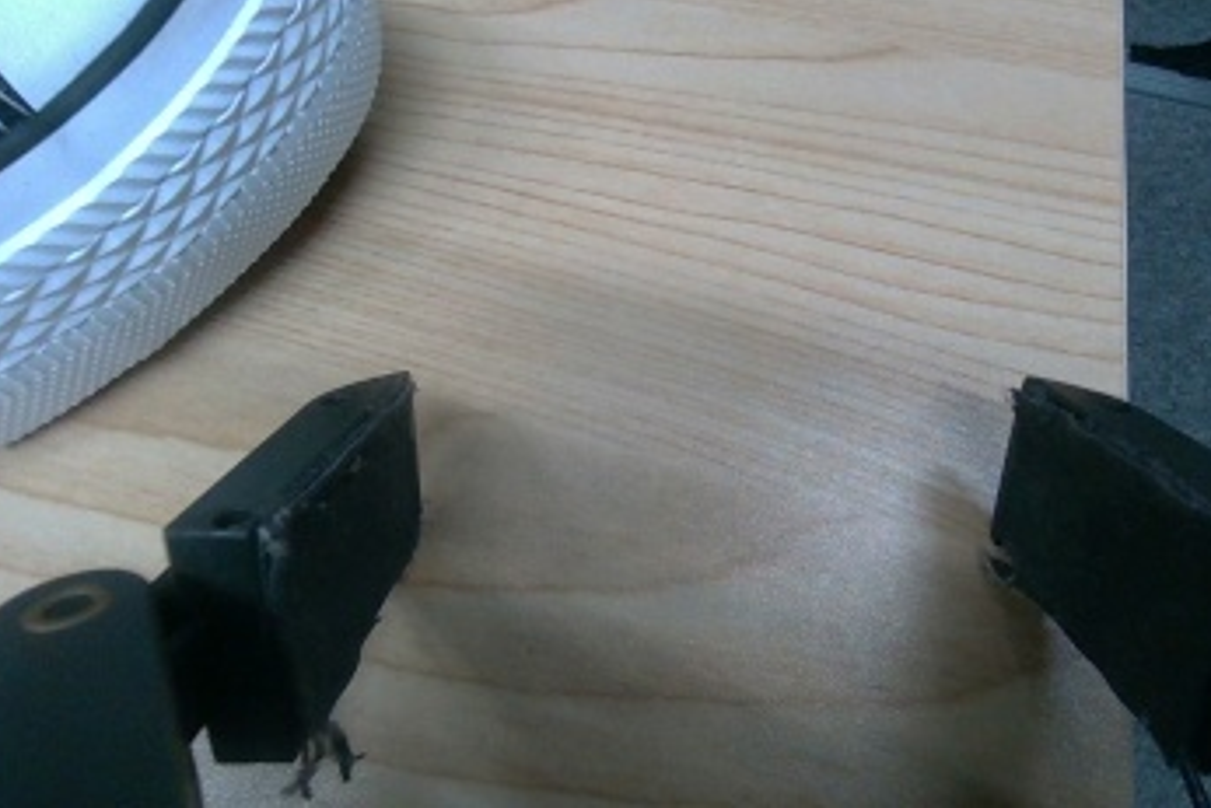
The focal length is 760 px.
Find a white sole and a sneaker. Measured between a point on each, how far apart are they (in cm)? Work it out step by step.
White sole: pixel (64, 302), depth ≈ 9.6 cm
Sneaker: pixel (131, 103), depth ≈ 9.1 cm
Difference across the image ≈ 2.6 cm
Depth difference = 9.6 - 9.1 = 0.5 cm
Distance = √(difference across the image² + depth difference²) = √(2.6² + 0.5²) = 2.6 cm
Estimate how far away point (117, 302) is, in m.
0.101
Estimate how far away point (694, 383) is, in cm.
11.5
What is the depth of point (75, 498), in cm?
10.6
